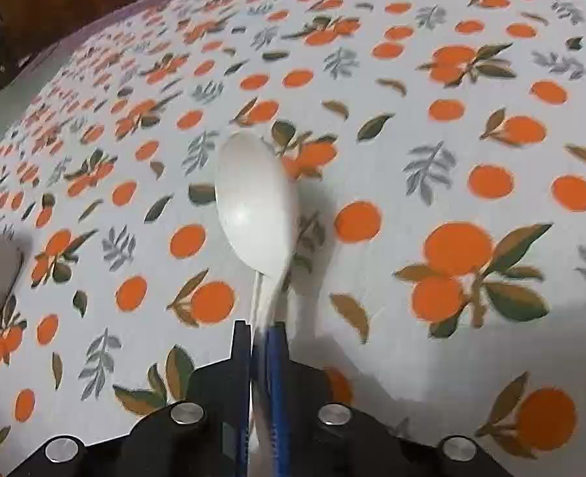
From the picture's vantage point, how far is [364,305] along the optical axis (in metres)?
0.15

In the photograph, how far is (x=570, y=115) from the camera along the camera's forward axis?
0.16m

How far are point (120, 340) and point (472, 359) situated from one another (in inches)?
6.15

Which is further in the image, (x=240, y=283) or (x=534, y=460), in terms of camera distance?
(x=240, y=283)

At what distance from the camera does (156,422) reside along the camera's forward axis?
7.4 cm

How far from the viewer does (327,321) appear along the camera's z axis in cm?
15.0

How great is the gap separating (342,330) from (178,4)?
1.751 feet

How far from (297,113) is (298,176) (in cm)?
5.2

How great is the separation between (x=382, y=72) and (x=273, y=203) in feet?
0.44

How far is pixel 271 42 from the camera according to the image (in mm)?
299

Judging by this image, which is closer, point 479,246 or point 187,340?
point 479,246

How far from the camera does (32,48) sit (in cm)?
148.0

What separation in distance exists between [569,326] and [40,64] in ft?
5.72

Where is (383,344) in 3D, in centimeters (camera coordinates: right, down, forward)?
(3.3, 3.8, 13.8)

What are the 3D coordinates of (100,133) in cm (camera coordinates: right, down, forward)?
(-17.0, -9.4, 31.9)

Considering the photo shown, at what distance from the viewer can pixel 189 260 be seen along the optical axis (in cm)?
19.3

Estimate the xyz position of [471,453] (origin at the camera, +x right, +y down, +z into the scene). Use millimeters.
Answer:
(37, 43, 67)

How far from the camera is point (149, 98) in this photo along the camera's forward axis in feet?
1.05

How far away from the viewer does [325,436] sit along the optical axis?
0.249ft

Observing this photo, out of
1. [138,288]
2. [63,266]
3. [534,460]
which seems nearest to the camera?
[534,460]

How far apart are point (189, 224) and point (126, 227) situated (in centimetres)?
4.8

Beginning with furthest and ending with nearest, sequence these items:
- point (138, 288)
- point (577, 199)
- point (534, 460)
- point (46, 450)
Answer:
point (138, 288) → point (577, 199) → point (534, 460) → point (46, 450)

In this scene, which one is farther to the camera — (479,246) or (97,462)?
(479,246)
